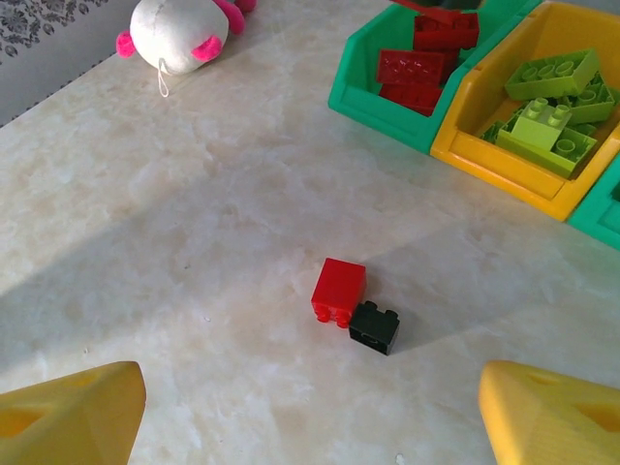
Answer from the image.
What does the small black brick at [374, 325] measure across? In centimeters, please. Number only.
3
Farther one, the small red brick at [339, 290] or the pink-and-white plush toy?
pink-and-white plush toy
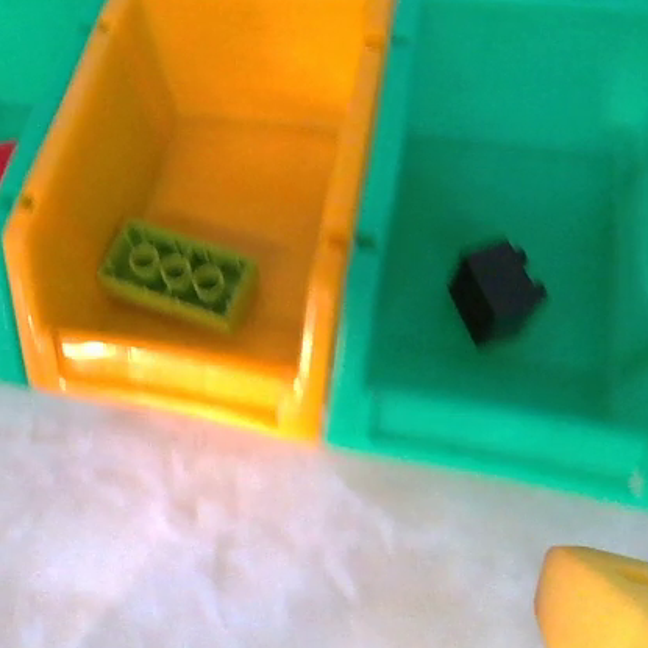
What does the black brick at [495, 291] measure across? In centimeters, please. Number only.
3
Farther one, the orange bin or the black brick at [495, 291]?
orange bin
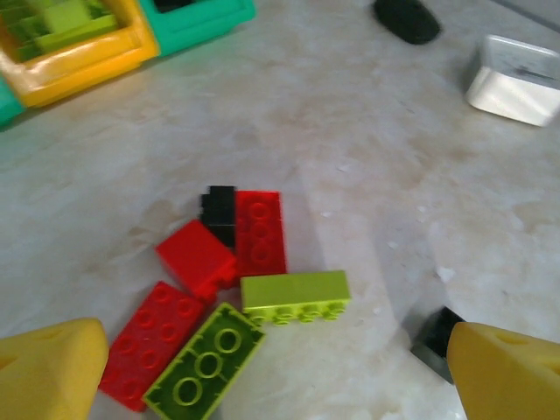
Farther one, the white block or the lime brick?
white block
